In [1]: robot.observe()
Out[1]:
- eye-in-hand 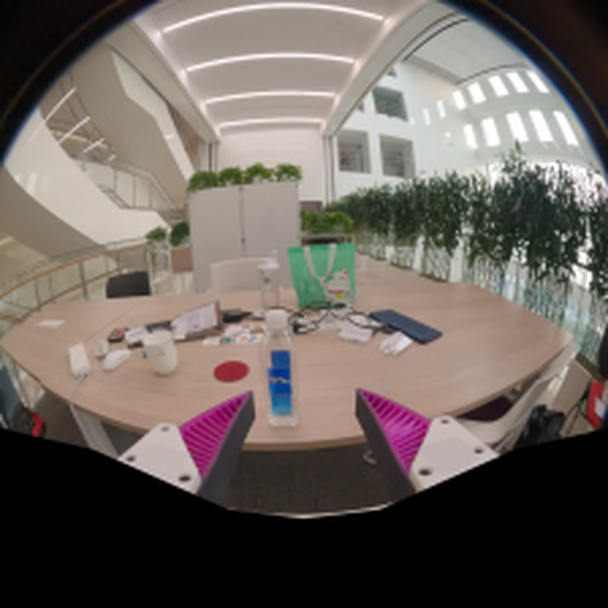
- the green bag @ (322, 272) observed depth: 93cm
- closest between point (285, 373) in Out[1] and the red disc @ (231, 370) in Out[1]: Point (285, 373) in Out[1]
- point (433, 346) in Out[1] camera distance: 63cm
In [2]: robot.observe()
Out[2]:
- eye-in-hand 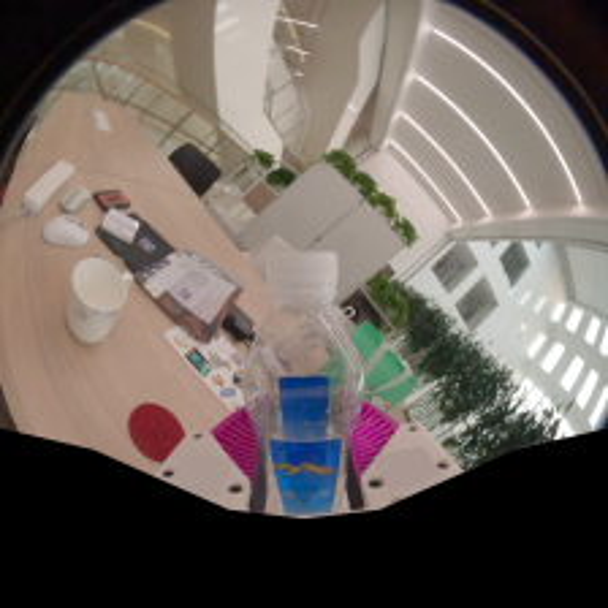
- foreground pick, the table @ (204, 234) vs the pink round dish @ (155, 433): The pink round dish
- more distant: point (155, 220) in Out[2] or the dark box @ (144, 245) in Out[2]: Point (155, 220) in Out[2]
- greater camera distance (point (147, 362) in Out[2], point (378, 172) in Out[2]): Point (378, 172) in Out[2]
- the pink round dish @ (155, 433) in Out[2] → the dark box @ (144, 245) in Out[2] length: 42cm
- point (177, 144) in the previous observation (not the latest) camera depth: 461cm
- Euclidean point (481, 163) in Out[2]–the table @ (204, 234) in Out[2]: 579cm
